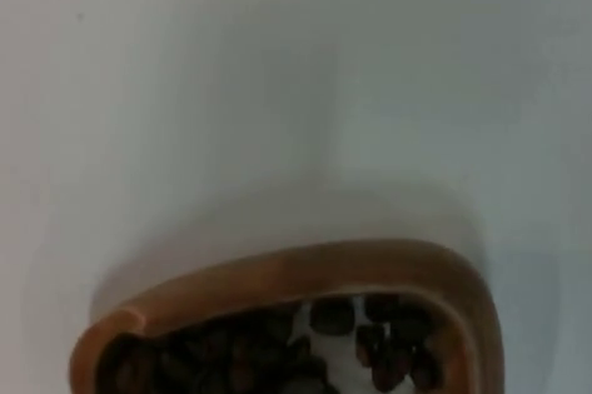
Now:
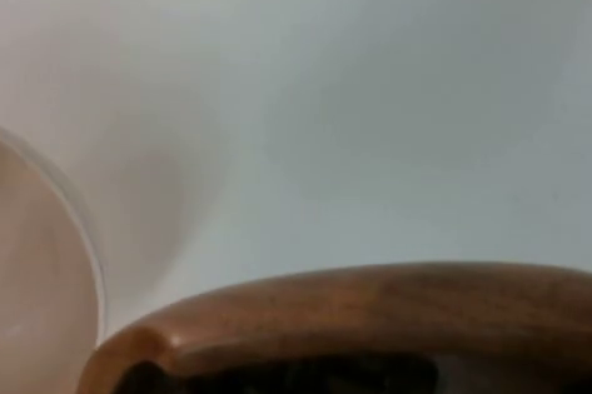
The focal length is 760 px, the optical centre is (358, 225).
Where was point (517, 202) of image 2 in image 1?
[504, 55]
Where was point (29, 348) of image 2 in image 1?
out of view
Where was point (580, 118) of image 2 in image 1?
out of view
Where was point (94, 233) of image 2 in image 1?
out of view
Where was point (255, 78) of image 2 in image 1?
out of view
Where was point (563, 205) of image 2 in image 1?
out of view
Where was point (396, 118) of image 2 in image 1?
out of view
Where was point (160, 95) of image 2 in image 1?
out of view
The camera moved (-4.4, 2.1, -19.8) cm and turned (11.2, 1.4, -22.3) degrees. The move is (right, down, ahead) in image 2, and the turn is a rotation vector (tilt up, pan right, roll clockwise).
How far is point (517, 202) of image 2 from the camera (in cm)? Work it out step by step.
In image 1: (504, 55)
Lens distortion: small
Without the rotation = (504, 55) rotated by (-11.2, -1.4, 22.3) degrees = (507, 266)
Shift in y = 266 - 202 = 64 px
Pixels from centre = 266 - 225 = 41 px
Depth = (focal length * move down - pixels from centre * move ahead) / shift = (760 * 2.1 - 41 * (-19.8)) / 64 = (1596 - (-811.8)) / 64 = 2407.8 / 64 = 37.6 cm
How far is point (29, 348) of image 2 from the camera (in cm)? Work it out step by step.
In image 1: out of view, so can't triangulate
Depth: about 37.7 cm
